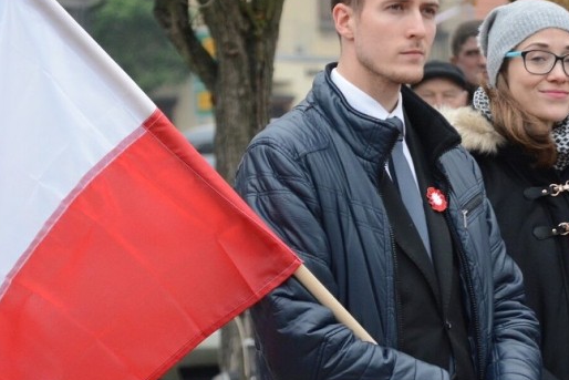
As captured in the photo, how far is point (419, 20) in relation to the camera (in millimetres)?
6418

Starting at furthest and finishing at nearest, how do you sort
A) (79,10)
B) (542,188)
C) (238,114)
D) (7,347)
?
(79,10)
(238,114)
(542,188)
(7,347)

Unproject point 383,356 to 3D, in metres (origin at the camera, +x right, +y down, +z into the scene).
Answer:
(0.22, 0.37, 5.80)

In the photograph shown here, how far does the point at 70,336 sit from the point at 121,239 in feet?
0.88

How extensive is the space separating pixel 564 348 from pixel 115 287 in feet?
5.20

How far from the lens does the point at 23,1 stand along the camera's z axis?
19.2ft

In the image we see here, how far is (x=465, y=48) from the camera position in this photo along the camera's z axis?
13339mm

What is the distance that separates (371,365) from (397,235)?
47 cm

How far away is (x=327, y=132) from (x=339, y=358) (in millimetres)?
725

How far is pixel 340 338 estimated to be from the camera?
5.77m

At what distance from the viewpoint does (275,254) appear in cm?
585

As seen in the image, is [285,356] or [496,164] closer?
[285,356]

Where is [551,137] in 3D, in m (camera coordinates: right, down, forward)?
(0.75, -0.15, 7.22)

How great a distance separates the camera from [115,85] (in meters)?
6.00

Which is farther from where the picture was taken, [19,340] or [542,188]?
[542,188]

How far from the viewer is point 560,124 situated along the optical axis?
731 centimetres

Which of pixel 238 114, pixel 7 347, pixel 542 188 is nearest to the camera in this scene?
pixel 7 347

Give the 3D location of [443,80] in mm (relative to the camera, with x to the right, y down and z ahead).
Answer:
(728, -502, 11859)

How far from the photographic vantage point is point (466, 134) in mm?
7301

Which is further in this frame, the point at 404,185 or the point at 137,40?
the point at 137,40

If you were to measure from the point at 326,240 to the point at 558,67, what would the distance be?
4.71 ft

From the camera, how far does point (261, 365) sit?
6.22 metres

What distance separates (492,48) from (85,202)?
1.92m
